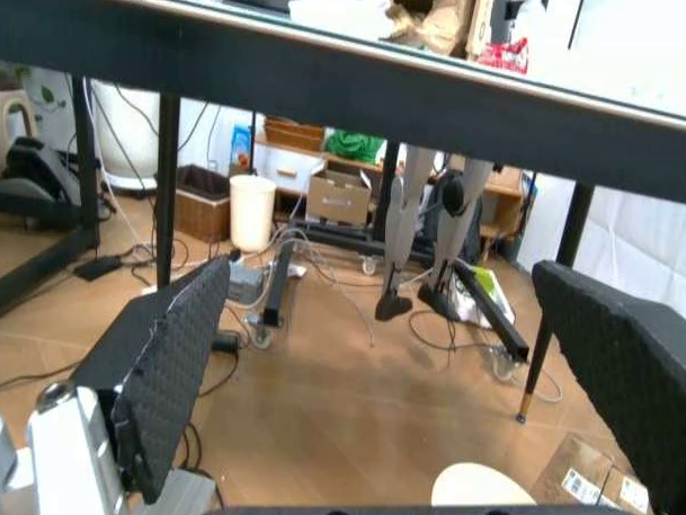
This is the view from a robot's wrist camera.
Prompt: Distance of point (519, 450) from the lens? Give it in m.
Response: 1.18 m

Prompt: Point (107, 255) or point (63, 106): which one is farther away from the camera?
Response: Point (63, 106)

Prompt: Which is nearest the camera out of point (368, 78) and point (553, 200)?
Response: Point (368, 78)

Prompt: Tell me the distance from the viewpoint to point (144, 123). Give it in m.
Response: 2.20 m

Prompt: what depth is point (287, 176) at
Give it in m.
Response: 2.36 m

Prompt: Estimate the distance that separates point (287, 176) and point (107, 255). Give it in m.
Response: 1.08 m

